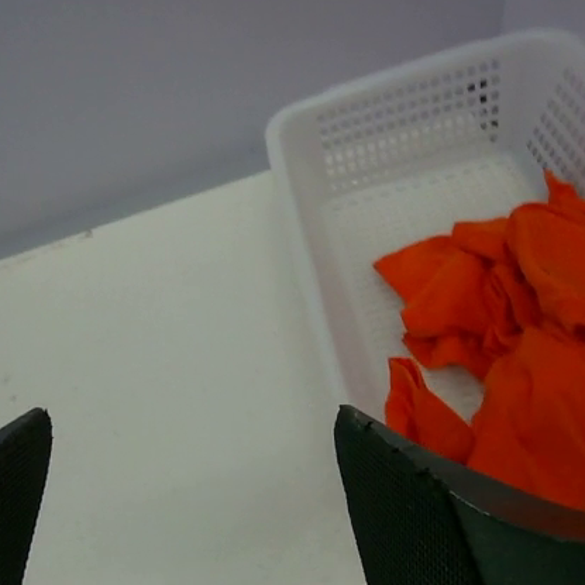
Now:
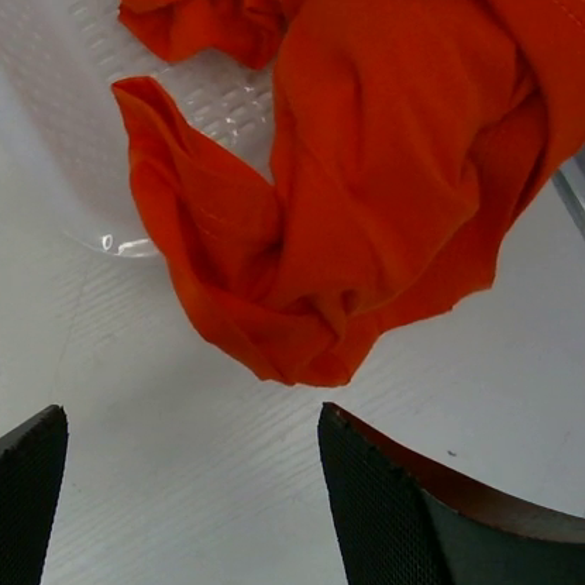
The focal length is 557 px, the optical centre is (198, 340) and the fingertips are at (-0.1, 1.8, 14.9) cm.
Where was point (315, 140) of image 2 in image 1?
[500, 406]
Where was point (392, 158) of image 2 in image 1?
[546, 424]
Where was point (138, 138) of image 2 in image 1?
[396, 384]
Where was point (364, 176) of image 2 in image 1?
[526, 431]
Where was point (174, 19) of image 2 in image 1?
[435, 345]
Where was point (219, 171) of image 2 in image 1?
[438, 407]
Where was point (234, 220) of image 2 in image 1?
[441, 434]
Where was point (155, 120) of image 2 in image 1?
[408, 376]
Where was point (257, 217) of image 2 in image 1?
[455, 437]
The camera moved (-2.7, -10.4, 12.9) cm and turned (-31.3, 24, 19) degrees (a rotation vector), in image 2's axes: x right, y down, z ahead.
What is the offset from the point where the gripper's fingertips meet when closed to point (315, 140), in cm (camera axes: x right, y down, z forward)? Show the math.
In image 1: (500, 406)
Lens distortion: small
Without the rotation = (500, 406) rotated by (31.3, -24, -19) degrees = (212, 31)
Disparity in y = 31 - 140 = -109 px
Pixels from centre = 31 - 340 = -309 px
Depth = (focal length · move down - pixels from centre · move ahead) / disparity = (557 · (-10.4) - (-309) · 12.9) / (-109) = (-5792.8 - (-3986.1)) / (-109) = -1806.7 / (-109) = 16.6 cm
Right of the camera = (x - centre x) · depth / focal length = (315 - 198) · 16.6 / 557 = 3.5 cm
Down from the camera = (y - centre y) · depth / focal length = (140 - 340) · 16.6 / 557 = -6.0 cm
From the fingertips = (right, down, depth) - fingertips = (3.5, -6.0, 16.6) - (-0.1, 1.8, 14.9) = (3.6, -7.8, 1.7) cm
Would closing now pinch that exact spot? no
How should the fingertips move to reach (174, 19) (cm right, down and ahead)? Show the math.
In image 1: (435, 345)
Lens distortion: too large to triangulate
Depth by eye ≈ 25.2 cm
Right of the camera ≈ -1.1 cm
Down from the camera ≈ -14.7 cm
From the fingertips = (right, down, depth) - fingertips = (-1.1, -14.7, 25.2) - (-0.1, 1.8, 14.9) = (-1.0, -16.5, 10.3) cm
Would closing now pinch that exact spot? no
